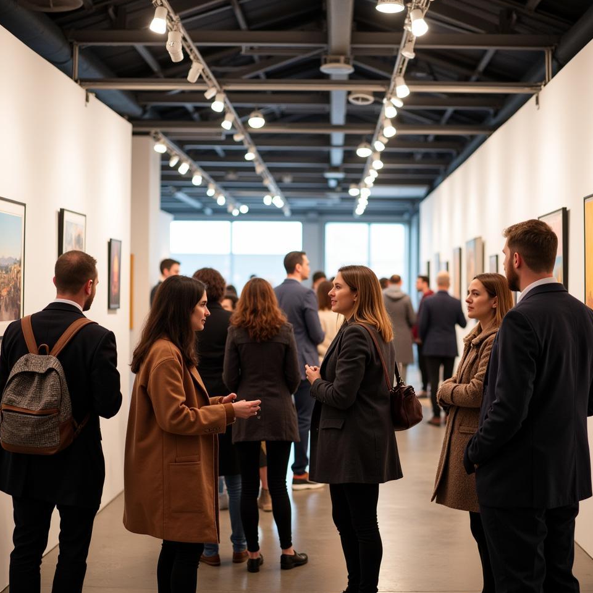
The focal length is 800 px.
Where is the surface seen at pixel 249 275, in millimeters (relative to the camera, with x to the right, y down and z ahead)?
(-1328, -582, 22387)

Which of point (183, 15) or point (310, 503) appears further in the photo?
point (183, 15)

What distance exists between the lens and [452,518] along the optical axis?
558 cm

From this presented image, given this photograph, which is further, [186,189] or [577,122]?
[186,189]

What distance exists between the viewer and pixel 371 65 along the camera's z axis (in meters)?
8.51

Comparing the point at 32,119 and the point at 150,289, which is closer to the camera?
the point at 32,119

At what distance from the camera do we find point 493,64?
27.7 feet

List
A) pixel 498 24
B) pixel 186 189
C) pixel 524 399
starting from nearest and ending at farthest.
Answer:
1. pixel 524 399
2. pixel 498 24
3. pixel 186 189

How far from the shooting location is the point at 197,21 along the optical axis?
7.49 meters

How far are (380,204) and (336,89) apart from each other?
43.1 ft

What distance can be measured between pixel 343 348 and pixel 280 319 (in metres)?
1.00

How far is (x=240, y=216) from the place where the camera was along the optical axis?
2238 cm

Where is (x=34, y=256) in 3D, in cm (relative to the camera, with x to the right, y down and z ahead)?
(-155, -24, 470)

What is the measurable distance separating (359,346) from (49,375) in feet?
4.20

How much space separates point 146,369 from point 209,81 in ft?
15.8

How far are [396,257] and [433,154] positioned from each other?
27.3ft

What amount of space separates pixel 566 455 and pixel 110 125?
15.8ft

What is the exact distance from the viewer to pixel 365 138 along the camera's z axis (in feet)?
42.3

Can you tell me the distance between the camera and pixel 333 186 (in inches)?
653

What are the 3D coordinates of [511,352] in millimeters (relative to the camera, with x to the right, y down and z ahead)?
(719, 187, 2653)

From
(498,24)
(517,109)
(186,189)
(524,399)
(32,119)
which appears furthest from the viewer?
(186,189)

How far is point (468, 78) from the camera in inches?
355

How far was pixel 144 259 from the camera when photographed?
31.0ft
